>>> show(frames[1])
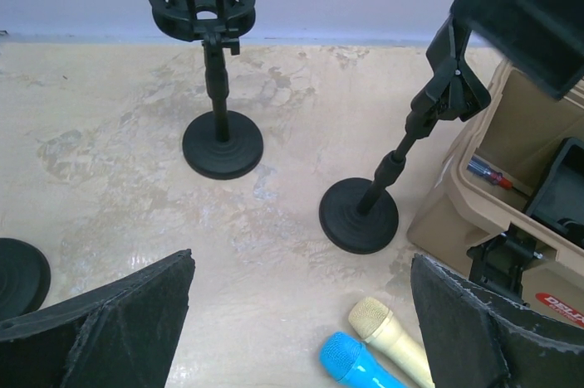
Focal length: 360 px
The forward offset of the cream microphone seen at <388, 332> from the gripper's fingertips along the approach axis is 2.8 in.
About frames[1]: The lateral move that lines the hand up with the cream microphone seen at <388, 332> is 3.2 in right.
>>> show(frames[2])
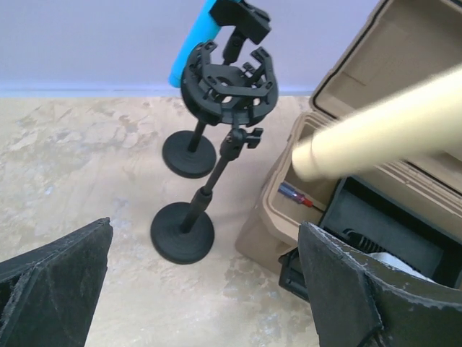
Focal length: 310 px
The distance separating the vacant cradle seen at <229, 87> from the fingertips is 7.5 in.
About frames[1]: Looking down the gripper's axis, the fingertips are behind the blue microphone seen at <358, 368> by 1.4 in.
